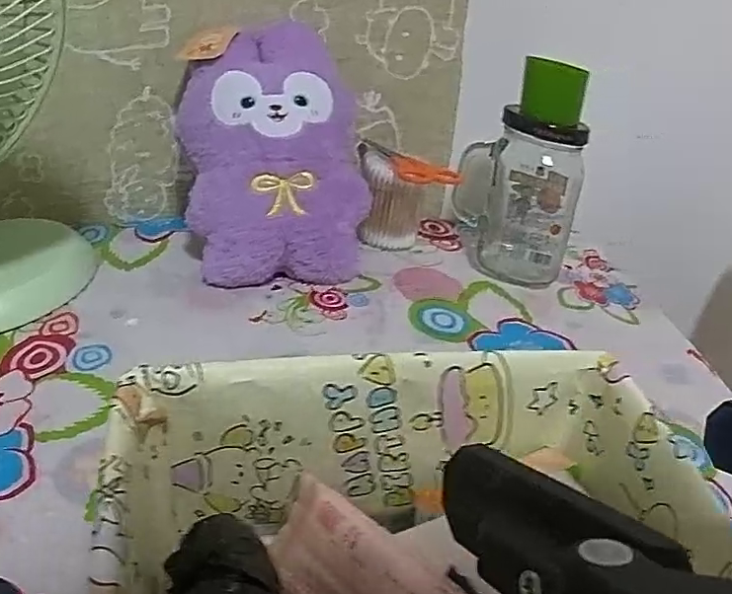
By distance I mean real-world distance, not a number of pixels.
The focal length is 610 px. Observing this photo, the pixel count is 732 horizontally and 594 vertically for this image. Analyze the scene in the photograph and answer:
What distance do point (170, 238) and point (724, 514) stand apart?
463 mm

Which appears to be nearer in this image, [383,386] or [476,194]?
[383,386]

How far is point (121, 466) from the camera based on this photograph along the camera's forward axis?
15.5cm

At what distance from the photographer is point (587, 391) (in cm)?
23.7

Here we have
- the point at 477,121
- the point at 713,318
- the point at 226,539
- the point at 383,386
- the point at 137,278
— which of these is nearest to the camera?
the point at 226,539

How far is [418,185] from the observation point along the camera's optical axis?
1.684ft

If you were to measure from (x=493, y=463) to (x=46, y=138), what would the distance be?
51.9 centimetres

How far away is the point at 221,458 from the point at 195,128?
1.007 ft

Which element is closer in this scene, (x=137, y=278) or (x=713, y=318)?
(x=137, y=278)

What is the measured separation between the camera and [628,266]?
28.22 inches

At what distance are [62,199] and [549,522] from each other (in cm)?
54.3

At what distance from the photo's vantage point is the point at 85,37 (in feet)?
1.476

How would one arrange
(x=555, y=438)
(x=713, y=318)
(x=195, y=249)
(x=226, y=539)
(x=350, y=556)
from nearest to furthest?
(x=226, y=539) < (x=350, y=556) < (x=555, y=438) < (x=195, y=249) < (x=713, y=318)

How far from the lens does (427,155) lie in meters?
0.588

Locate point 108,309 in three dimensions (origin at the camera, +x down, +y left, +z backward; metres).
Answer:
(0.005, 0.180, -0.402)

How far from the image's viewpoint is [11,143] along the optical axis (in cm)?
31.1

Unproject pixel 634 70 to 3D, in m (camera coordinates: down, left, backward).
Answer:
(-0.256, -0.297, -0.588)

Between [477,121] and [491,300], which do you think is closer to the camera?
[491,300]

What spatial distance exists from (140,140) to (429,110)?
0.267 m

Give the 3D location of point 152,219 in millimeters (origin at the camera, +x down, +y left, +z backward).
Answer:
(-77, 194, -539)

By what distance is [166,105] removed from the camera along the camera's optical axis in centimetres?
50.0

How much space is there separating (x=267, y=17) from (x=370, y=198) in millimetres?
185

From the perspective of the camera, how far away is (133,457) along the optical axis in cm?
16.7
